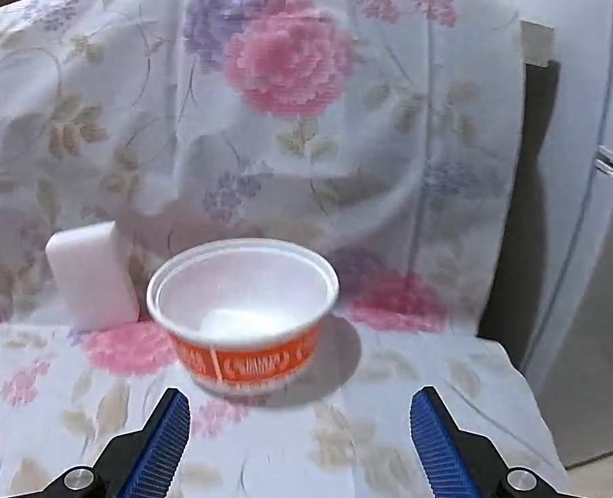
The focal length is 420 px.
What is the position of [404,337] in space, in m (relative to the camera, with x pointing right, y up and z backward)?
(0.088, -0.078, -0.361)

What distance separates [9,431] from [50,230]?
199 mm

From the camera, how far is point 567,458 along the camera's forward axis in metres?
0.61

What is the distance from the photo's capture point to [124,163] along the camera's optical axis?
0.34 metres

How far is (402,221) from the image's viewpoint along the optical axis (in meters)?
0.36

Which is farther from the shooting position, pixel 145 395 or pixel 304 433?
pixel 145 395

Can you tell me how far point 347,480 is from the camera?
9.25 inches

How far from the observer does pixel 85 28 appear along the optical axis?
30.4 centimetres

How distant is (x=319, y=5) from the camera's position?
31.6cm

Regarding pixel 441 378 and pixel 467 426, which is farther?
pixel 441 378

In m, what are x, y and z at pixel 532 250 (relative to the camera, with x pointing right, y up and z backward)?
(0.306, 0.005, -0.504)

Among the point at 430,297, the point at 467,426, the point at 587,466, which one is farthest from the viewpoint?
the point at 587,466

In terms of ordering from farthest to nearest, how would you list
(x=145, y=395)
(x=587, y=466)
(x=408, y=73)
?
1. (x=587, y=466)
2. (x=408, y=73)
3. (x=145, y=395)

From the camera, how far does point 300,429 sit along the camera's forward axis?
0.28 meters

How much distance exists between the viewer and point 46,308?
1.283ft

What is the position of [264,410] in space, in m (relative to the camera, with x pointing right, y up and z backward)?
(-0.032, -0.120, -0.292)

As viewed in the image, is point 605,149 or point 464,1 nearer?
point 464,1

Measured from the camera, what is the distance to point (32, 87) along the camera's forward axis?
0.30 m

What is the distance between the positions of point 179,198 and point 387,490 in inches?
11.37

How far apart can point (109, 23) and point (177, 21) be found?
2.58 inches

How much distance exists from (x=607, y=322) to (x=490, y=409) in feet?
0.93

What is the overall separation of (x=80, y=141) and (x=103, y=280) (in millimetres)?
132

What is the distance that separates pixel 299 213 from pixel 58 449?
11.02 inches
